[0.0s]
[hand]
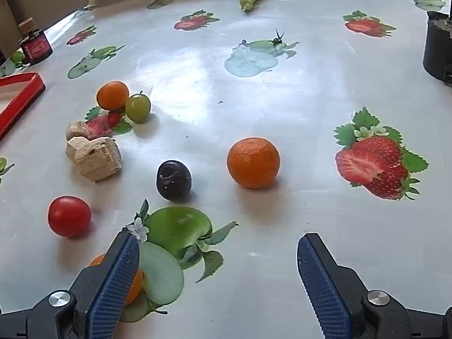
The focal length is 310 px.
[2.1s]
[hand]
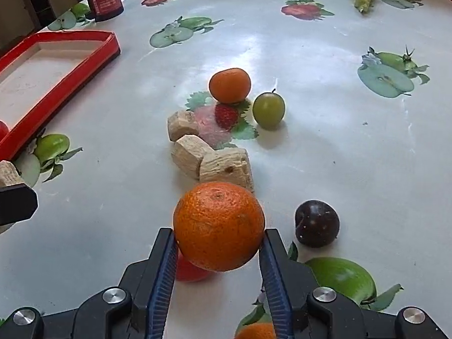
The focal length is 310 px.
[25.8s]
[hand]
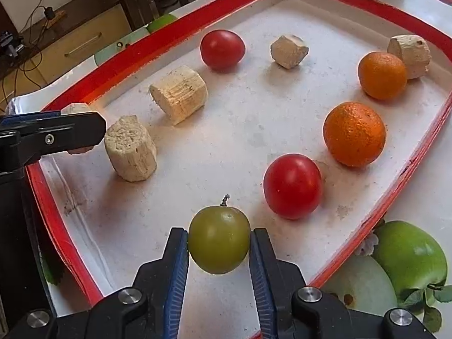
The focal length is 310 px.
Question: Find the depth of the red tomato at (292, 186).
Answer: 137 mm

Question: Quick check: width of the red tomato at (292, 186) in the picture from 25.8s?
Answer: 28 mm

